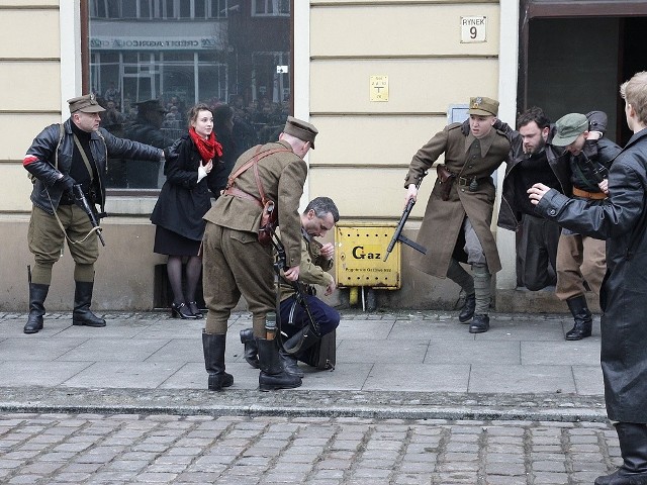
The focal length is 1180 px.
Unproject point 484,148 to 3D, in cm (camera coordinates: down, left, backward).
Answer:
(-70, -120, -882)

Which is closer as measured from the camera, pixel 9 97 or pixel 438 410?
pixel 438 410

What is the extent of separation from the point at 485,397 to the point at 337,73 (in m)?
3.86

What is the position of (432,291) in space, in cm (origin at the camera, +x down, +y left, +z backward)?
(41, -91, -987)

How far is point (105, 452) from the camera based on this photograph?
5887mm

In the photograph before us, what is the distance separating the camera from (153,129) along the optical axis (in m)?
10.4

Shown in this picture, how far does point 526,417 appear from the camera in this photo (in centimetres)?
642

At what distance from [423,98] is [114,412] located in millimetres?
4172

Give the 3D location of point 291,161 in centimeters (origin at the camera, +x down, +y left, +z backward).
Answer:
(-47, 19, -688)

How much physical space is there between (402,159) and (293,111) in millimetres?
1022

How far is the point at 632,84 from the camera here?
16.1 ft

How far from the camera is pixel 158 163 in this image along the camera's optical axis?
10.4 meters

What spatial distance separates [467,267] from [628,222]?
4.88 meters

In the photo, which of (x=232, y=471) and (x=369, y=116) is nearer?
(x=232, y=471)

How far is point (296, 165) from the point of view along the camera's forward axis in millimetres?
6844

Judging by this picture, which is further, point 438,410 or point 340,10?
point 340,10

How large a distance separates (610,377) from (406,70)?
16.8 feet

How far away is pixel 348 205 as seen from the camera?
9867 millimetres

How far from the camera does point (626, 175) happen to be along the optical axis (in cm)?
485

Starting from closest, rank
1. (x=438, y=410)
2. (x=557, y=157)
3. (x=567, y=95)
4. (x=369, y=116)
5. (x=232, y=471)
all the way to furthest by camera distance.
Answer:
1. (x=232, y=471)
2. (x=438, y=410)
3. (x=557, y=157)
4. (x=369, y=116)
5. (x=567, y=95)

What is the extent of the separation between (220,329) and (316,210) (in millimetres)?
920

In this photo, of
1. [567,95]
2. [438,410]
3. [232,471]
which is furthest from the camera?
[567,95]

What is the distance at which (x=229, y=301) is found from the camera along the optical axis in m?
7.06
